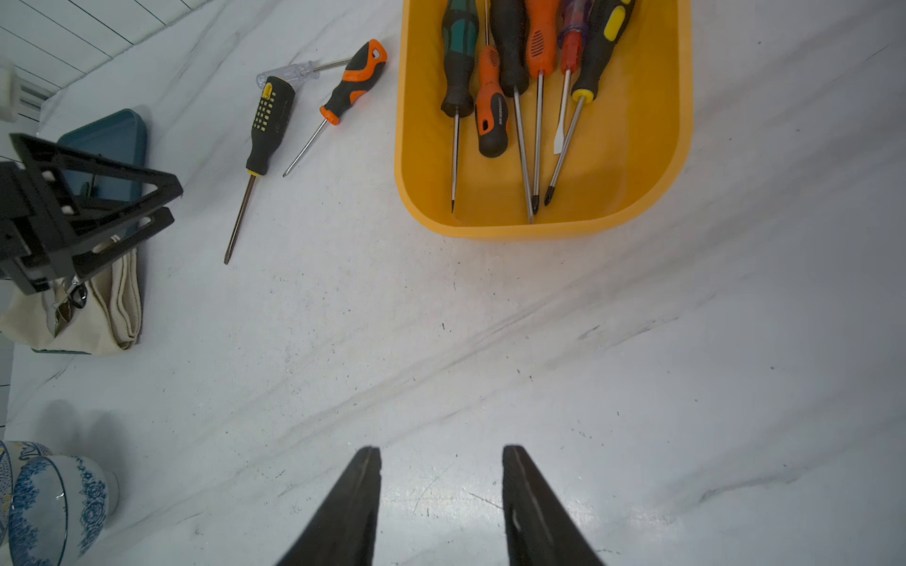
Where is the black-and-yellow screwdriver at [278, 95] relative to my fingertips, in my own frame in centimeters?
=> 16.7 to the left, 10.4 up, 30.2 forward
